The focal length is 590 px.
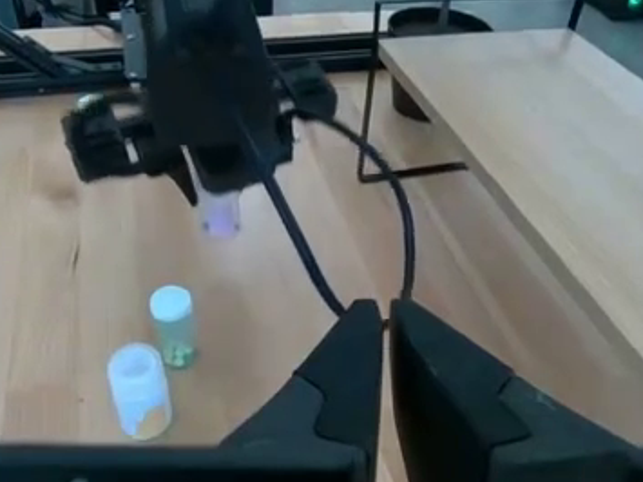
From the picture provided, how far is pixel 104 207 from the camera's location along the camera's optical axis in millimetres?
548

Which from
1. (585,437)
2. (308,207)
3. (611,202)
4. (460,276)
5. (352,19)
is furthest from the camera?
(352,19)

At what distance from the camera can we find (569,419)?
0.065 metres

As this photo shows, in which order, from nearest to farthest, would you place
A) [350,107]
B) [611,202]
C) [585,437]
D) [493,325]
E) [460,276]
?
[585,437] < [611,202] < [493,325] < [460,276] < [350,107]

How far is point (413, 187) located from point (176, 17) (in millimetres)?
385

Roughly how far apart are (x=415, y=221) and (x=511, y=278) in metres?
0.104

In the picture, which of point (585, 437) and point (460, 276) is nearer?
point (585, 437)

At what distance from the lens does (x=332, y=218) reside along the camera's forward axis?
557 mm

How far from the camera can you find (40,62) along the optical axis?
697 mm

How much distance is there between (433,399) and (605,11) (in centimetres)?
413.7

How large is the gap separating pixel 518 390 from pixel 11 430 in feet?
1.293

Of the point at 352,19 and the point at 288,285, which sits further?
the point at 352,19

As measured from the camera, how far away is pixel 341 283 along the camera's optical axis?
0.494 metres

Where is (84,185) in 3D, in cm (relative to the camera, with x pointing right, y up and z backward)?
(-23.2, 5.4, -57.2)

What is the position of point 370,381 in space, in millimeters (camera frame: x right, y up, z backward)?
(6, -18, -75)

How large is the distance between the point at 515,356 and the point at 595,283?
0.532 ft

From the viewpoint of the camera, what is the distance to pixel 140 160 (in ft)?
1.257

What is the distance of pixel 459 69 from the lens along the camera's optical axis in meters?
0.476

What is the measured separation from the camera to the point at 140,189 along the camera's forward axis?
0.572 meters

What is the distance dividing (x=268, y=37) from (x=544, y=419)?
2.721 ft

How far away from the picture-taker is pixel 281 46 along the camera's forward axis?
31.72 inches

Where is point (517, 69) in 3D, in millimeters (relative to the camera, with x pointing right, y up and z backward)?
(162, 142, -482)

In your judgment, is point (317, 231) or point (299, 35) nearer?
point (317, 231)
